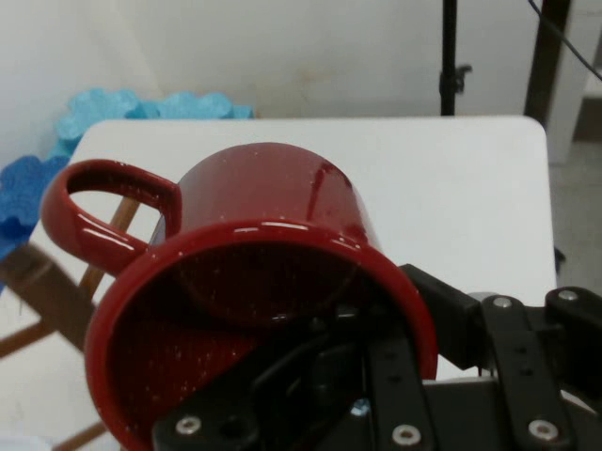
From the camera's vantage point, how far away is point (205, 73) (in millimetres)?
1192

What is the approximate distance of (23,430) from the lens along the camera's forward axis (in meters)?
0.550

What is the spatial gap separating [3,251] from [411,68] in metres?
0.779

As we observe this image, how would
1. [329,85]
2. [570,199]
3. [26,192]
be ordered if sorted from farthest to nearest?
[570,199], [329,85], [26,192]

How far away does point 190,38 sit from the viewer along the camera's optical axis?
112.2 cm

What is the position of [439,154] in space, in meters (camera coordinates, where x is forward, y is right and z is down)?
(0.643, 0.156, -0.079)

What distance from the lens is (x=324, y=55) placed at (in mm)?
1112

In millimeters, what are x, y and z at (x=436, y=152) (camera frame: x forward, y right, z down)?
(645, 153, -82)

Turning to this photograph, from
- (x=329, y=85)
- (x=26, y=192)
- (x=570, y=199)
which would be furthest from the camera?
(x=570, y=199)

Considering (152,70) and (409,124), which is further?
(152,70)

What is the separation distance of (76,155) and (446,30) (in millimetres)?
512

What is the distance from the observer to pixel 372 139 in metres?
0.676

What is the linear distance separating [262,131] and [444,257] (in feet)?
0.950

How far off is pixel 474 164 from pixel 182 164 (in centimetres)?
35.1

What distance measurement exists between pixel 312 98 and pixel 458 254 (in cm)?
71.5

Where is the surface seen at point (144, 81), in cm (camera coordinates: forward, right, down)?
(117.8, -32.3, -29.6)

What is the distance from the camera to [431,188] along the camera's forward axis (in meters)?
0.618

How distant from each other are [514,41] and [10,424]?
959mm

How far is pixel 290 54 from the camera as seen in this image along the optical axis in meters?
1.121

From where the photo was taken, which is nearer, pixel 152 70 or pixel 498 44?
pixel 498 44

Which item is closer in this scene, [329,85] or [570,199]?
[329,85]

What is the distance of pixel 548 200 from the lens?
1.903 ft

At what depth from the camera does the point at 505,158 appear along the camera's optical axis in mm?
622
